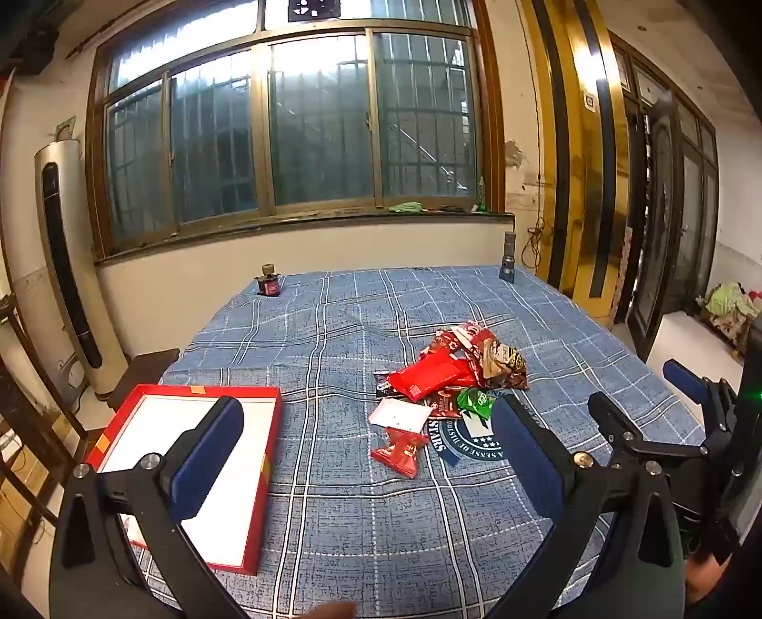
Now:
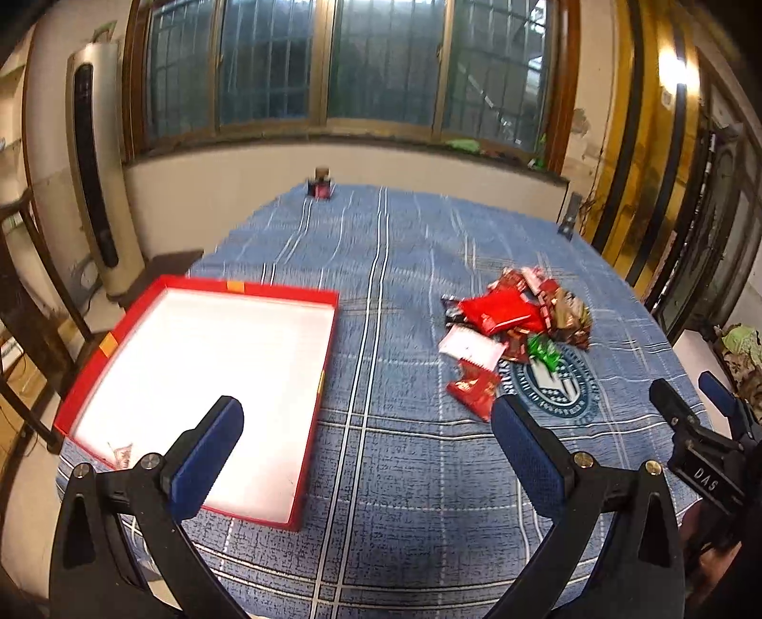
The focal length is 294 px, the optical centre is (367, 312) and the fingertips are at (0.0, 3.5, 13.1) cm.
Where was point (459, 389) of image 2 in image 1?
[381, 455]
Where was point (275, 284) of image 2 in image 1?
[229, 385]
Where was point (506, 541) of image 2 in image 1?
[438, 577]
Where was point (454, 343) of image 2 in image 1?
[383, 414]
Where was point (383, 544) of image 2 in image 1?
[322, 583]
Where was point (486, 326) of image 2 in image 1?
[413, 393]
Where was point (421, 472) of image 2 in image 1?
[354, 526]
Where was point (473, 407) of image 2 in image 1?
[397, 468]
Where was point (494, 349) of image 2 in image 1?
[421, 412]
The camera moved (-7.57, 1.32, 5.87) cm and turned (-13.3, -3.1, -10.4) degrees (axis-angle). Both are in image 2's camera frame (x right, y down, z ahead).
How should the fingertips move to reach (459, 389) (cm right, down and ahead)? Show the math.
Match in image 1: (381, 455)
Lens distortion: too large to triangulate
Depth ≈ 26.8 cm
Right of the camera ≈ 8.9 cm
Down from the camera ≈ 7.5 cm
Offset = (right, down, depth) - fingertips = (8.9, 7.5, 26.8) - (0.0, 3.5, 13.1) = (8.9, 4.0, 13.7) cm
Would the fingertips close on that exact spot? no
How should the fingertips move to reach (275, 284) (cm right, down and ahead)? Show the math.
Match in image 1: (229, 385)
Lens distortion: too large to triangulate
Depth ≈ 34.9 cm
Right of the camera ≈ -11.2 cm
Down from the camera ≈ -3.4 cm
Offset = (right, down, depth) - fingertips = (-11.2, -3.4, 34.9) - (0.0, 3.5, 13.1) = (-11.2, -6.9, 21.8) cm
Would the fingertips close on that exact spot? no
